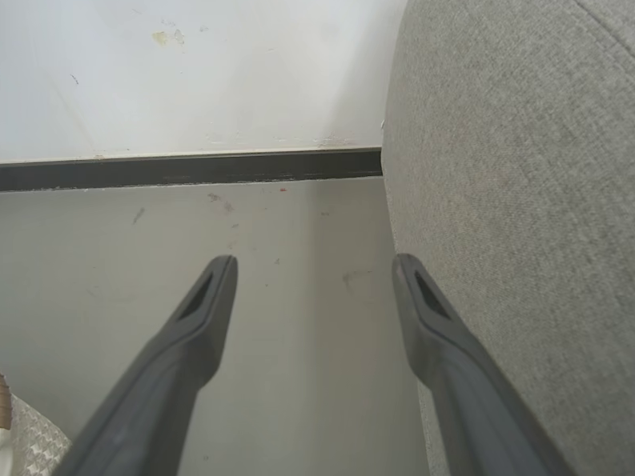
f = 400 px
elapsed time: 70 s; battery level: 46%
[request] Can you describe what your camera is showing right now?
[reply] Two gripper fingers are over a smooth, slightly marked floor, with a scuffed wall ahead, a large fabric-covered object on the right and a bit of a textured item at the lower left.
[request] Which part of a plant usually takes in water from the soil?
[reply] The roots
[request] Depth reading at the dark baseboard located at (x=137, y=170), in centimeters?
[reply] The dark baseboard located at (x=137, y=170) sits about 55.6 centimeters away.
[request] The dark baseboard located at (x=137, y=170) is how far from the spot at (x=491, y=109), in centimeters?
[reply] Around 51.0 centimeters, point to point.
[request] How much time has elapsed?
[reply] 70 seconds
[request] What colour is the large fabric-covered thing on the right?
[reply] Grey
